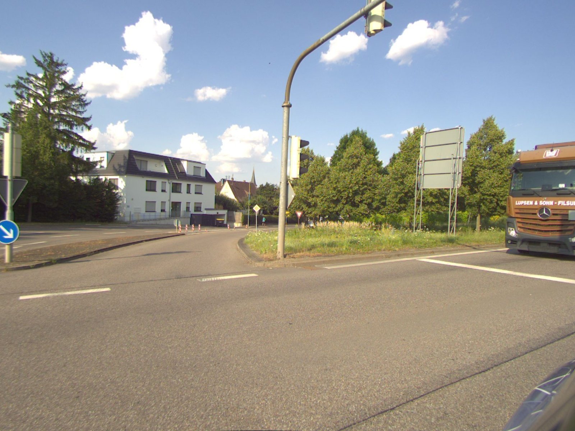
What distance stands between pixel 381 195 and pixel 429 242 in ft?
66.8

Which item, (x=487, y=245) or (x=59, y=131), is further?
(x=59, y=131)

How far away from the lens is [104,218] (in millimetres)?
40382

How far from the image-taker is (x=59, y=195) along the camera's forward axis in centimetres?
3517

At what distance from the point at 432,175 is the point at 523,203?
6544 mm

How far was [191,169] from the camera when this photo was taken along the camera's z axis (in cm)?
5841

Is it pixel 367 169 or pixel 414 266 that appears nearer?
pixel 414 266

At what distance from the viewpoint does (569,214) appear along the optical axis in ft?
38.1

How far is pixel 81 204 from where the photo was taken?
1480 inches

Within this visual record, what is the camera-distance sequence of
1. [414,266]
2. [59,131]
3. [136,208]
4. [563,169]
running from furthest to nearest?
[136,208] > [59,131] > [563,169] > [414,266]

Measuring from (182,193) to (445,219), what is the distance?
1484 inches

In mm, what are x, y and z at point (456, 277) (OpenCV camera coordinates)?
(3693, 1321, 8202)

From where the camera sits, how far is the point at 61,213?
119ft

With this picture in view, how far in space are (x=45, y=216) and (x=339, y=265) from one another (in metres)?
35.6

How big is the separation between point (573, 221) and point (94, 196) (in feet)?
137

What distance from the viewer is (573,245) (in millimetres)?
11566

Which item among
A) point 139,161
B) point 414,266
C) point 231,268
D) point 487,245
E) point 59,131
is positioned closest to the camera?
point 231,268

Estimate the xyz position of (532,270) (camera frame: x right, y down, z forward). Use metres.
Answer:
(6.03, 1.32, 9.34)

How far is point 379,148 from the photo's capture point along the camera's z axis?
53459 mm

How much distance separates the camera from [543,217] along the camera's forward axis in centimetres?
1237

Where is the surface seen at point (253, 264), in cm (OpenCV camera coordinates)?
(-93, 127, 962)

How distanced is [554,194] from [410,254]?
4.75 m

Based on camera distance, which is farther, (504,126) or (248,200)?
(248,200)
